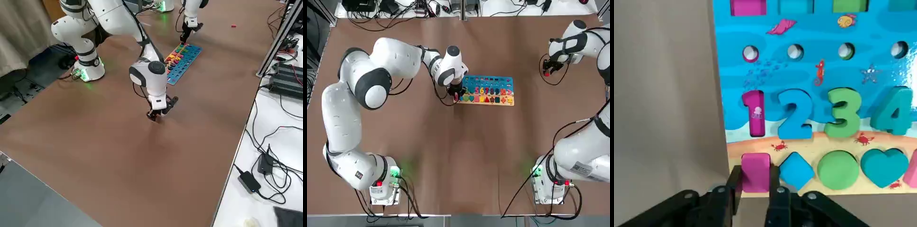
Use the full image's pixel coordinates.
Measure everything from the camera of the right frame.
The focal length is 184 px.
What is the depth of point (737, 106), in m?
0.15
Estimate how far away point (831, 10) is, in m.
0.14
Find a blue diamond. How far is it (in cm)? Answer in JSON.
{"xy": [797, 169], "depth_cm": 16.3}
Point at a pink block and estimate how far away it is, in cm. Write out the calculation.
Location: (755, 172)
Edges: (755, 152), (755, 192)
Size in pixels = 192 - 152 = 40 px
Real size ≈ 3.2 cm
Depth = focal length × real size / size in pixels = 184 × 3.2 / 40 = 14.7 cm
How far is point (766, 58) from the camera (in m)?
0.14
